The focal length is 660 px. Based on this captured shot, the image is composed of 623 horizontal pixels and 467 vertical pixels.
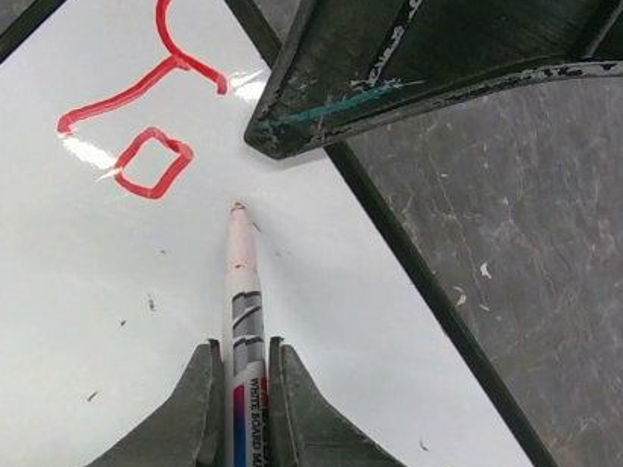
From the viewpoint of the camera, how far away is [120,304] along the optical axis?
216mm

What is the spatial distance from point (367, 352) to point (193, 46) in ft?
0.346

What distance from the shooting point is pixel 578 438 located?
434 mm

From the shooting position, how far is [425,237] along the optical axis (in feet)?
1.290

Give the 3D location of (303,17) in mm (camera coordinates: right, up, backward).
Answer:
(-2, 52, -163)

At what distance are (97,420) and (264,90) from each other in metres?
0.140

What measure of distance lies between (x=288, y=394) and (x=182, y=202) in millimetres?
110

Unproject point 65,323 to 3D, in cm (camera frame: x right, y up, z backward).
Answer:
(-8.7, -3.2, -22.3)

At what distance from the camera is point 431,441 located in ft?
0.703

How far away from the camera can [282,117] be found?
0.587ft

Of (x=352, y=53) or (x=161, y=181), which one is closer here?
(x=352, y=53)

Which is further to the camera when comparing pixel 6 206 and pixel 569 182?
pixel 569 182

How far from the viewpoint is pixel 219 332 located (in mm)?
214

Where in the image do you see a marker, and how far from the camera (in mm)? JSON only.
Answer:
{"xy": [243, 282], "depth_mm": 161}

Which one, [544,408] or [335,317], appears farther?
[544,408]

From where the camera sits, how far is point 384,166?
38.5 centimetres

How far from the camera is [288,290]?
204 millimetres
